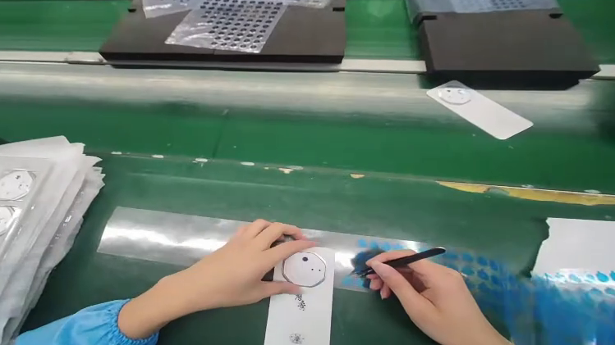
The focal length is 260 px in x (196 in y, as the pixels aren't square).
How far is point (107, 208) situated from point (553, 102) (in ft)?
2.598

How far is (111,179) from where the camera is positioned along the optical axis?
1.271 ft

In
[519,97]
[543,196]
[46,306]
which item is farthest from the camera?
[519,97]

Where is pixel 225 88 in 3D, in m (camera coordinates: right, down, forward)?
(-0.165, -0.221, 0.500)

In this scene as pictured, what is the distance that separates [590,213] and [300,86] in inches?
19.60

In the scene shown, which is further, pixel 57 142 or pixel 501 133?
pixel 501 133

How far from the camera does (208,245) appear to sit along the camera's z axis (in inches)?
13.64

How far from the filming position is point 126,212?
1.177 feet

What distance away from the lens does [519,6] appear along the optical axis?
619mm

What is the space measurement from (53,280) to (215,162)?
1.046ft

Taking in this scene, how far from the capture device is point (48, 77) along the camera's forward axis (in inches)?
18.91

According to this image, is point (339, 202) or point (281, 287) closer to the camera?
point (281, 287)

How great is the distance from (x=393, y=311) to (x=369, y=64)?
574 mm

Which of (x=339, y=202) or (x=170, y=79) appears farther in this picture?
(x=170, y=79)

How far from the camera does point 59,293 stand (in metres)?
0.300

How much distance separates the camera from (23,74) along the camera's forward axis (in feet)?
1.577

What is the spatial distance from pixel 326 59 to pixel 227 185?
38.7 centimetres

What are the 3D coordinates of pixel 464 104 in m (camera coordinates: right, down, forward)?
(0.267, -0.159, 0.521)

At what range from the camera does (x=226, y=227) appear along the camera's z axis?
36.5 cm

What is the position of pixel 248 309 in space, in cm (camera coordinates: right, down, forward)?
(-7.5, 22.6, 31.3)

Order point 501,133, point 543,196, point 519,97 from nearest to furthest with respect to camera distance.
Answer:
1. point 543,196
2. point 501,133
3. point 519,97

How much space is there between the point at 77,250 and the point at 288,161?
362 mm

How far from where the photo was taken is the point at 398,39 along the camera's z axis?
0.683 metres
